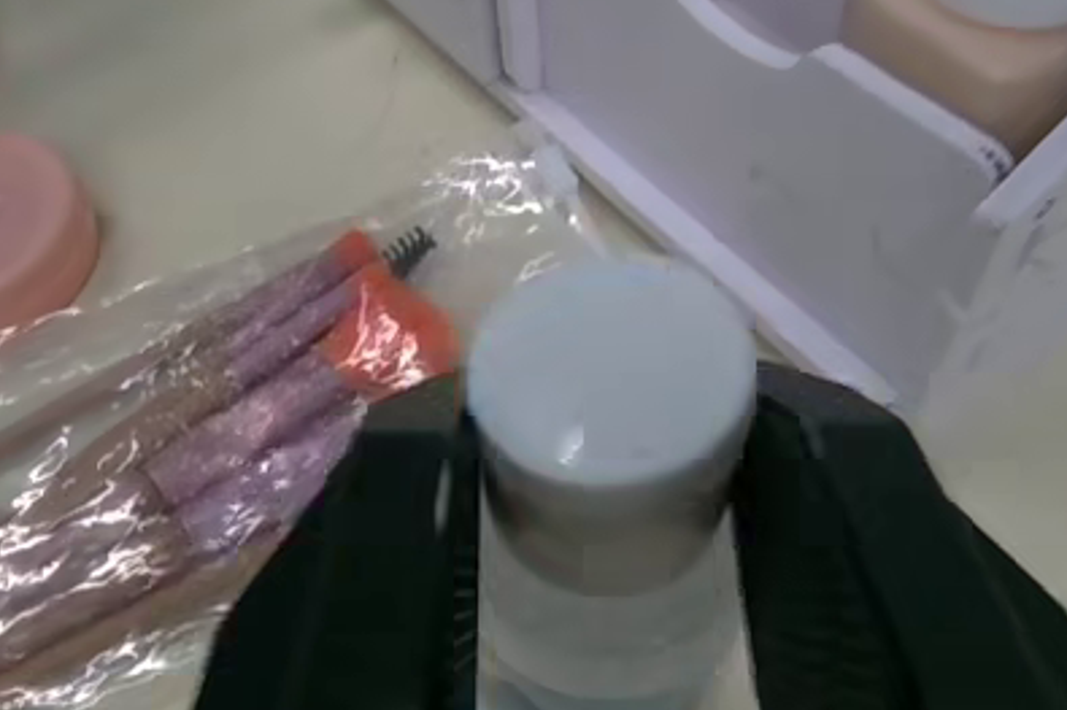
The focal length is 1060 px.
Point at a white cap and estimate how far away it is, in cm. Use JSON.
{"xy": [614, 368], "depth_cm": 8.2}
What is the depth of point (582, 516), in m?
0.081
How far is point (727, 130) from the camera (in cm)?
18.6
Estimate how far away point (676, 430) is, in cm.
7.8
